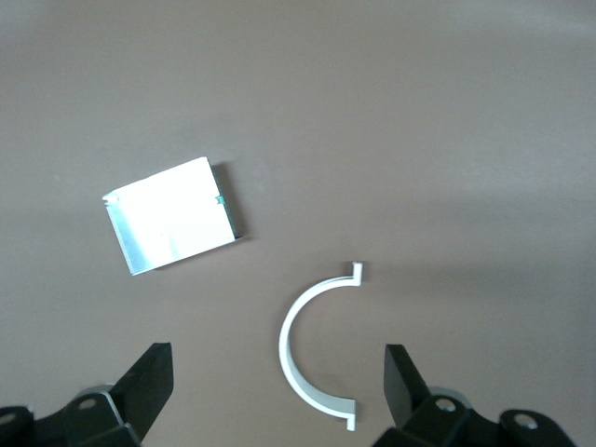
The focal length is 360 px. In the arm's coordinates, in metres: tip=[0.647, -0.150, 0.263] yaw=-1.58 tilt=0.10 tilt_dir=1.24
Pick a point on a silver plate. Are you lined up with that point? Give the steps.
Silver plate: at (172, 217)
Where the gripper would land: (314, 266)
Offset right in the image ≈ -0.156 m
Offset up in the image ≈ 0.062 m
Image right, in the arm's axes = (cos(yaw), sin(yaw)) = (cos(-1.58), sin(-1.58)) = (-0.009, -1.000)
Image up, in the arm's axes = (-sin(yaw), cos(yaw)) = (1.000, -0.009)
Move = offset right * image right + offset up * image up = -0.156 * (-0.009, -1.000) + 0.062 * (1.000, -0.009) = (0.063, 0.155) m
Goal = tip + move = (0.647, -0.150) + (0.063, 0.155) = (0.710, 0.005) m
Distance to move = sqrt(0.063^2 + 0.155^2) = 0.167 m
Lined up (within 0.02 m)? 0.167 >= 0.02, so no
